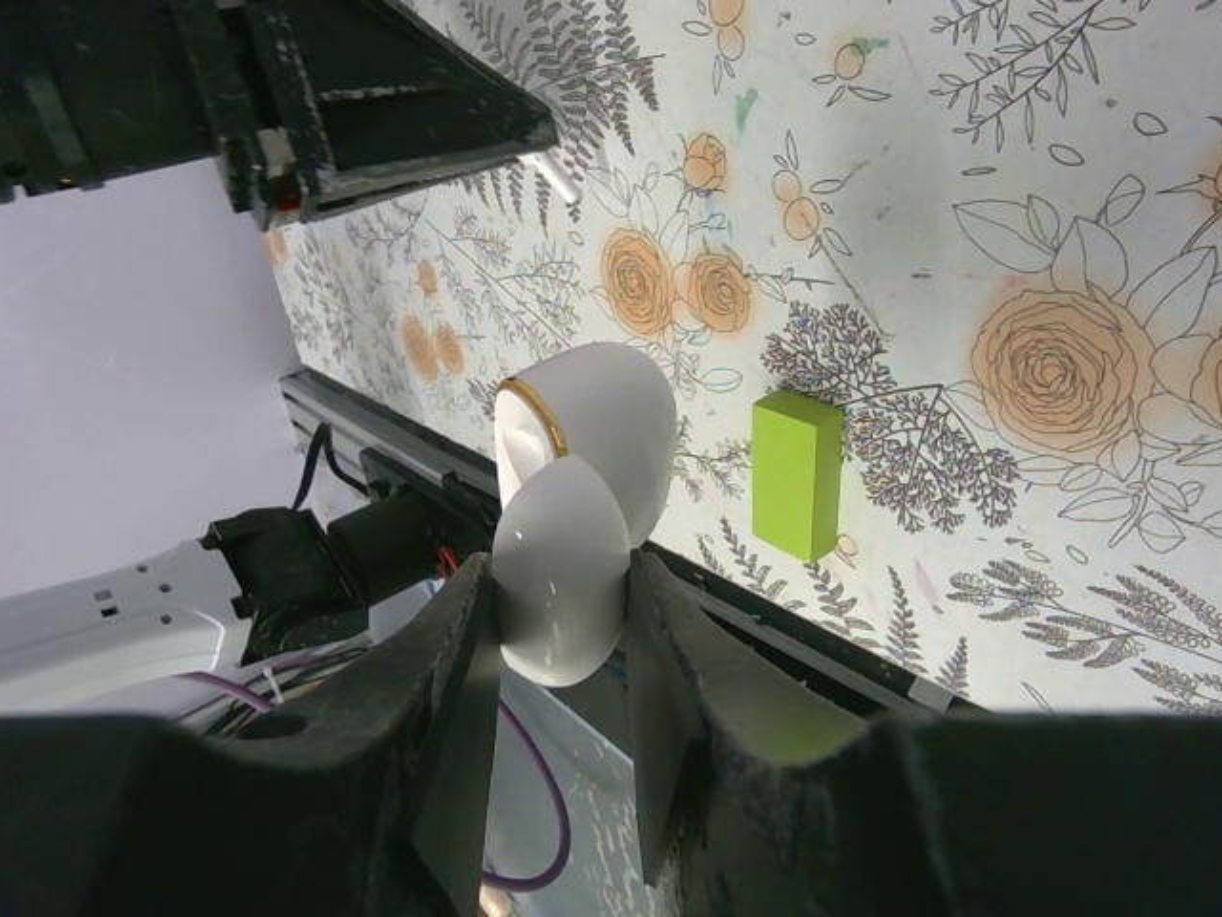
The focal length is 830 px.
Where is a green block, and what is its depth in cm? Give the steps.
Location: (799, 425)
Endpoints: (798, 394), (798, 556)
Apparent size = 556 − 394 = 162 px
Real size ≈ 5.2 cm
Distance = focal length × real size / apparent size = 830 × 5.2 / 162 = 26.6 cm
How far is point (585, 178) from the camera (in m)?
0.30
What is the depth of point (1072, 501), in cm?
19.6
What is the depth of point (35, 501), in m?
0.70
